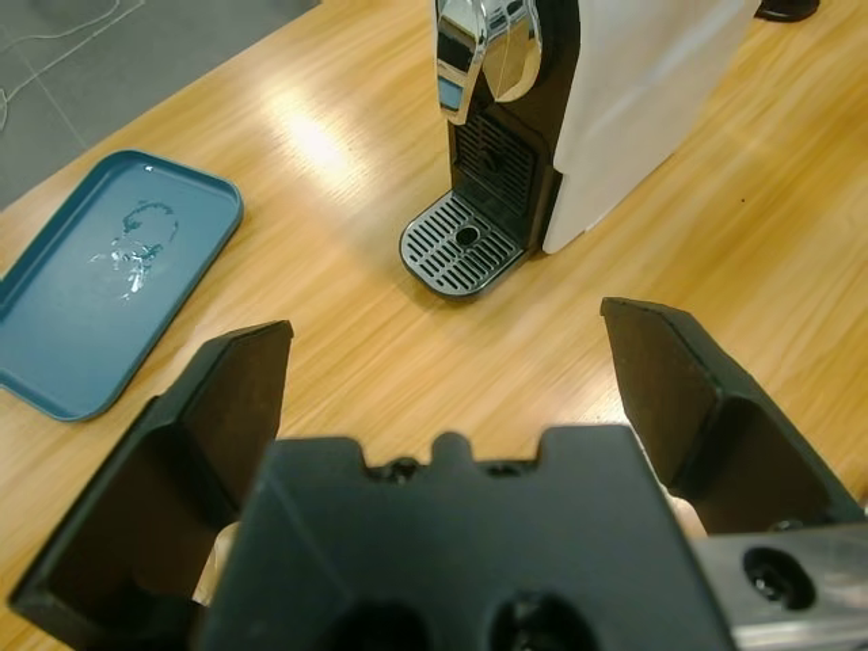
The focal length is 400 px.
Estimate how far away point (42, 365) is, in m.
0.326
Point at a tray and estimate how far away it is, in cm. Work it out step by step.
Position in the image: (95, 290)
Edge pixels: (20, 394), (181, 166)
Size in pixels = √((181 - 20)² + (394 - 166)²) = 279 px
Physical size ≈ 24.0 cm
Depth = focal length · physical size / size in pixels = 400 · 24.0 / 279 = 34.4 cm
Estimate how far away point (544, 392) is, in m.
0.301
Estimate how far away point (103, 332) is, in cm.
33.3
